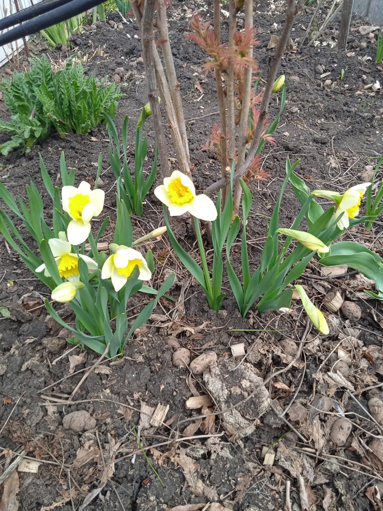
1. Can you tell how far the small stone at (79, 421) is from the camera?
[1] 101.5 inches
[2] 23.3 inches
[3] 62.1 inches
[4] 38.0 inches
[2] 23.3 inches
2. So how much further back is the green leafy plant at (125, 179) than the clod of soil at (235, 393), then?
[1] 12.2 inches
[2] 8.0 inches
[2] 8.0 inches
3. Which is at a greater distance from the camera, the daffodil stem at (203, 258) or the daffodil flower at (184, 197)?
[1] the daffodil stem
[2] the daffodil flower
[1] the daffodil stem
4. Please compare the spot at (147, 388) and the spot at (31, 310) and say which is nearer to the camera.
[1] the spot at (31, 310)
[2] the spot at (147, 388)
[2] the spot at (147, 388)
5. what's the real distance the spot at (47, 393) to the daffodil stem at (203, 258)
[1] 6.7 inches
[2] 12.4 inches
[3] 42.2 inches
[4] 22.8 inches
[2] 12.4 inches
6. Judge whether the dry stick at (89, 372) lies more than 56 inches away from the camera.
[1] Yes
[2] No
[2] No
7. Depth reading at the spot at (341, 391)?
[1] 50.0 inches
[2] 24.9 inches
[2] 24.9 inches
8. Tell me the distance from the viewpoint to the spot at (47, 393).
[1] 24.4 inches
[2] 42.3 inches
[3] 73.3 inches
[1] 24.4 inches
